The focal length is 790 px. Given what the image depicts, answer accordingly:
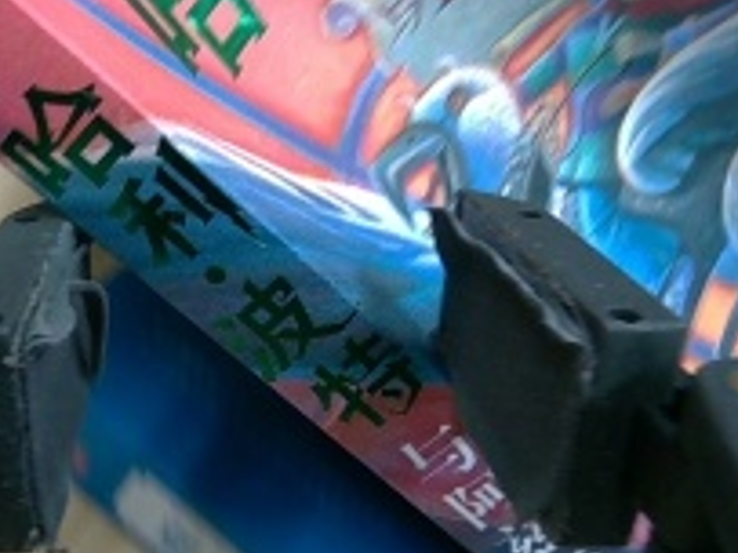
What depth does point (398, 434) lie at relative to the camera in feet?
0.40

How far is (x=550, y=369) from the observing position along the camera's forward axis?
8.6 cm

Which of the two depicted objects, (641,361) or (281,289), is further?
(281,289)

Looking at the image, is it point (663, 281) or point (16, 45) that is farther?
point (663, 281)

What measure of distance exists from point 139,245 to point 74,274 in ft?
0.05

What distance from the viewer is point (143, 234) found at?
0.11 m

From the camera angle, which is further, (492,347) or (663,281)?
(663,281)

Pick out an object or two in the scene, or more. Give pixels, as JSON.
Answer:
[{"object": "book", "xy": [539, 20]}]

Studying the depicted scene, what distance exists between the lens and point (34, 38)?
96 mm

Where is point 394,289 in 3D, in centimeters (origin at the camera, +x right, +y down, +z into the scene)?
(0.3, 0.2, 12.0)

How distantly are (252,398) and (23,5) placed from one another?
10.3 cm

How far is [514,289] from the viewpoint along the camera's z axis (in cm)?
9.3

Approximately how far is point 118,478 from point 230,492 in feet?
0.08

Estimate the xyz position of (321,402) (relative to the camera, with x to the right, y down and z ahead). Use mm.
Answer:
(-7, 19, 120)

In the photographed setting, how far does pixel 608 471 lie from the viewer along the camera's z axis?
0.09 metres

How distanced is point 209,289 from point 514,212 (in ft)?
0.14

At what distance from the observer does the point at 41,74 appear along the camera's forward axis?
9.8 cm

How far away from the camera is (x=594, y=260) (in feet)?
0.31
